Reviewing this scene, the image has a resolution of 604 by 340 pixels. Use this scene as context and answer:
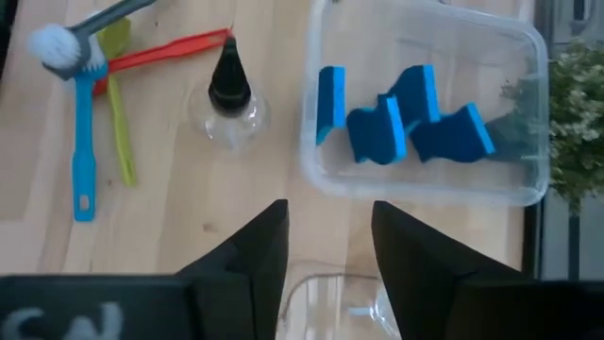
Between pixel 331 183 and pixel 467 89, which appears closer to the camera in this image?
pixel 331 183

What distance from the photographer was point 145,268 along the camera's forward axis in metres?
0.353

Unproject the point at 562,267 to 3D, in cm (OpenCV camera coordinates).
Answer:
(39.8, 14.9, 46.3)

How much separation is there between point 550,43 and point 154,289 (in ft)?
2.179

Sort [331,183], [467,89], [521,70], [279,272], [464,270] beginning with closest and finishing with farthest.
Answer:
[464,270], [279,272], [331,183], [521,70], [467,89]

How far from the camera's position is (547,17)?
1.643 ft

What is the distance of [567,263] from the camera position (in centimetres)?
46.5

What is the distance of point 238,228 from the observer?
380 millimetres

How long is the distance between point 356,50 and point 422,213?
250 mm

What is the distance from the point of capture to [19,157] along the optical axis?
332mm

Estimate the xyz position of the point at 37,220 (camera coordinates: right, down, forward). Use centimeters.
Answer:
(-28.8, 5.5, 33.2)

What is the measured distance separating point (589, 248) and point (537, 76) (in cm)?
34.1

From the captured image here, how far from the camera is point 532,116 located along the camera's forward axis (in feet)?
1.041

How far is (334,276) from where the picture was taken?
40.3cm

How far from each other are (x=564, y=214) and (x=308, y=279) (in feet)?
1.351

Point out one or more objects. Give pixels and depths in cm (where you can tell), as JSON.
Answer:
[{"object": "green potted plant", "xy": [576, 104], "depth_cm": 29.4}, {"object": "clear bin", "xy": [426, 193]}]

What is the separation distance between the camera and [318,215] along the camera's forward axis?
40.4 centimetres

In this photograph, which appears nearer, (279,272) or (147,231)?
(279,272)
